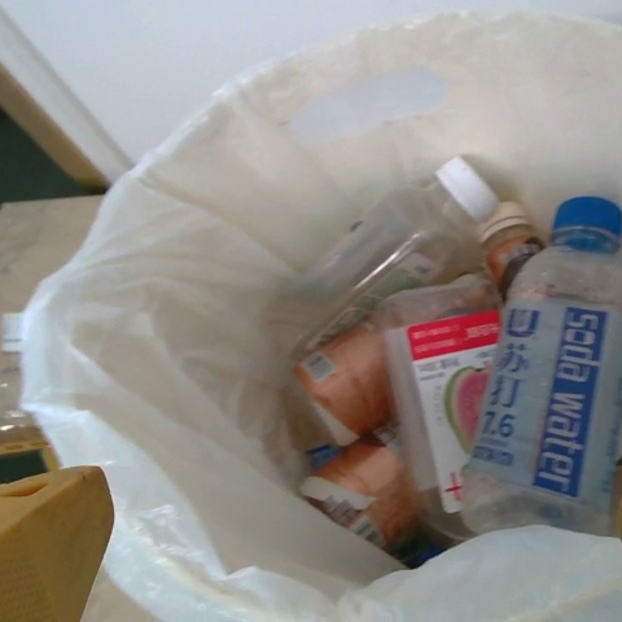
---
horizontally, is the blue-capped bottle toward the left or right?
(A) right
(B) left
A
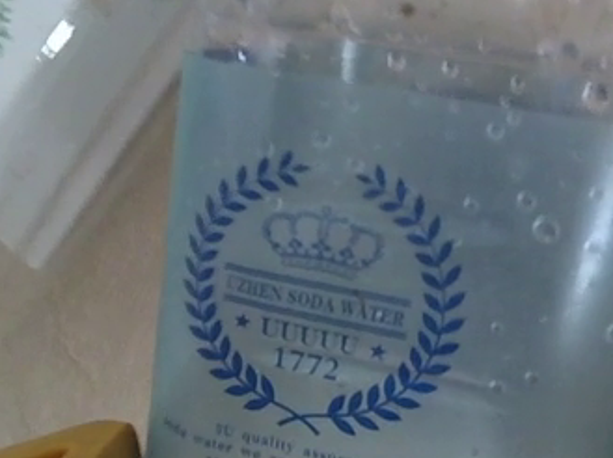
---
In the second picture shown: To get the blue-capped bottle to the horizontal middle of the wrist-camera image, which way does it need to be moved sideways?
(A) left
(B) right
A
